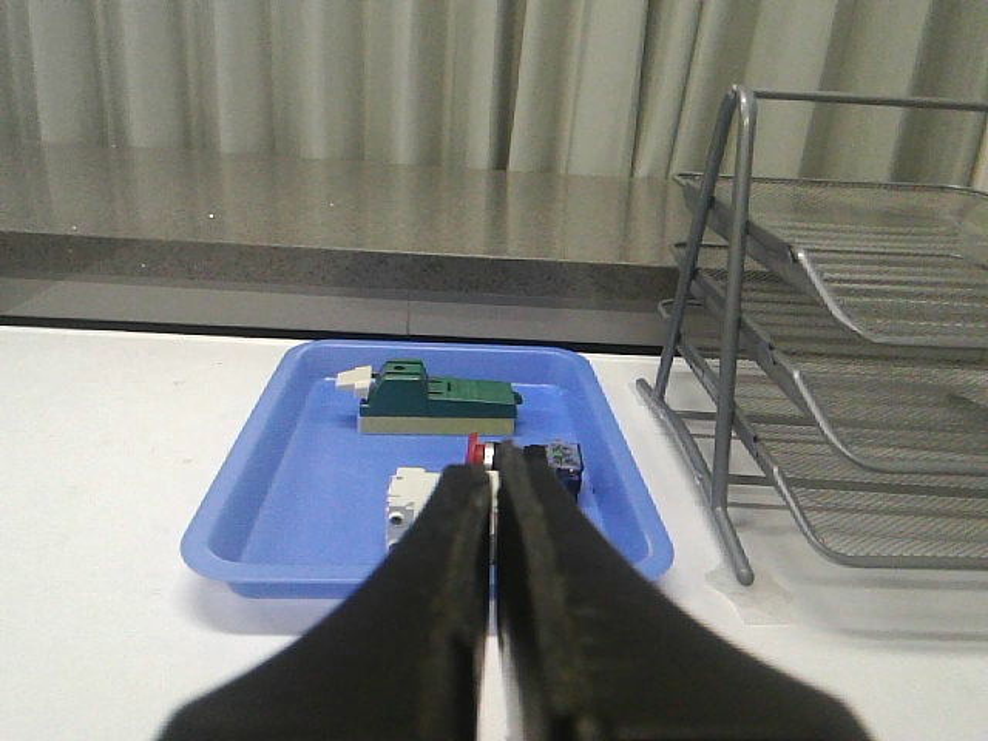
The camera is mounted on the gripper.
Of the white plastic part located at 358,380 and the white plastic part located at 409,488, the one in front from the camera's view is the white plastic part located at 409,488.
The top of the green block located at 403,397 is 2 inches above the table.
